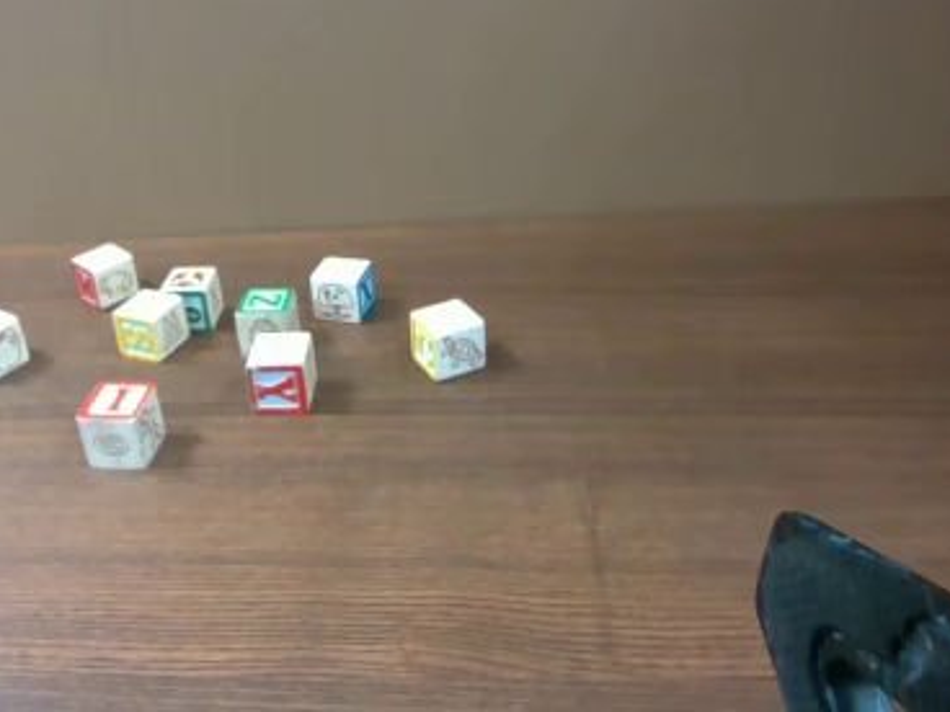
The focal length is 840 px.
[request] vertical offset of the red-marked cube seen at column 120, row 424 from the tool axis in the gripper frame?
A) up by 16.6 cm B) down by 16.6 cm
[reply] B
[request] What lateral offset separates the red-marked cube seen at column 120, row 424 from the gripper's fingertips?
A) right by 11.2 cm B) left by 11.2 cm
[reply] B
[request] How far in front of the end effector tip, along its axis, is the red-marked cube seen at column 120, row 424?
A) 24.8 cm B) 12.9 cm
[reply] A
